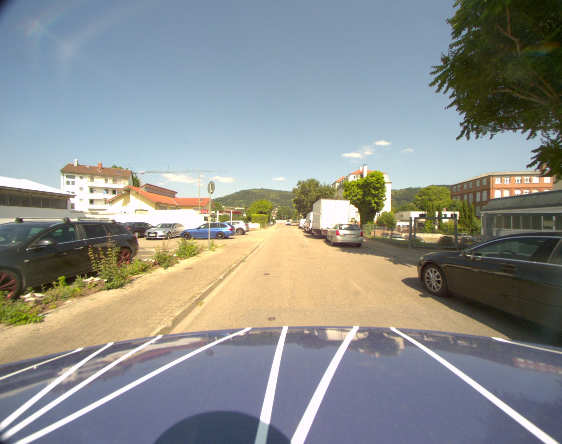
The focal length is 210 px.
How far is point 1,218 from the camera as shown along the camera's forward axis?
1398 centimetres

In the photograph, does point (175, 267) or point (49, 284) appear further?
point (175, 267)

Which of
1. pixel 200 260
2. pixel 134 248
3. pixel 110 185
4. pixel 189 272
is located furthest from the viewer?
pixel 110 185

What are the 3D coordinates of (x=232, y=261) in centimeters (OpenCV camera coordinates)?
(-189, 155, 822)

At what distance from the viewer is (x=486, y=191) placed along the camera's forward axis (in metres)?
58.9

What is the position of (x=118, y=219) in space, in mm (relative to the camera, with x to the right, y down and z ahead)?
(-17304, -275, 22762)

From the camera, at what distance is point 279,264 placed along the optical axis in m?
8.80

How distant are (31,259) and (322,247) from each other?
44.1 ft

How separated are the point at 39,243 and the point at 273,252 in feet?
27.5

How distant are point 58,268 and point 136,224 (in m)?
16.4

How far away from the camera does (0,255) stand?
3999 mm

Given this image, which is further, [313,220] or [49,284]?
[313,220]

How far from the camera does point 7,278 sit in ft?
12.4

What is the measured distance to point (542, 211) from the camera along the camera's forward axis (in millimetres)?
23760

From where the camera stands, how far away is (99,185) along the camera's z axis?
175ft

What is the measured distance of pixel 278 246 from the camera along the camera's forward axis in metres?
13.6

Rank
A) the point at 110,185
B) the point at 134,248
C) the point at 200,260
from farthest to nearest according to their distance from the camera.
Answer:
the point at 110,185 > the point at 200,260 > the point at 134,248

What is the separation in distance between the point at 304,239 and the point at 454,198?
258 ft

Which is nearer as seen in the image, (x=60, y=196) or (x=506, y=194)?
(x=60, y=196)

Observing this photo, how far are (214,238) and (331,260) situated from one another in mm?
11070

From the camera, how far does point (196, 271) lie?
21.6ft

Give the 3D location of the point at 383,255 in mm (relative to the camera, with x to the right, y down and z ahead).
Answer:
(5930, 1914, 11855)

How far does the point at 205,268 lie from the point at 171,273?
1.03 metres
